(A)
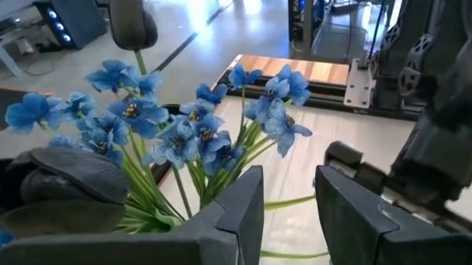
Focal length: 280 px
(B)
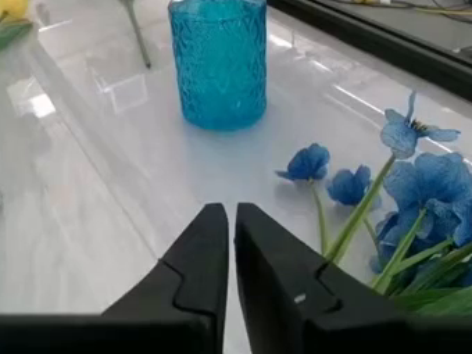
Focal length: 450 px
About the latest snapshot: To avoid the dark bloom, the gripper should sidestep left.
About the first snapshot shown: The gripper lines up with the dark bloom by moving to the left.
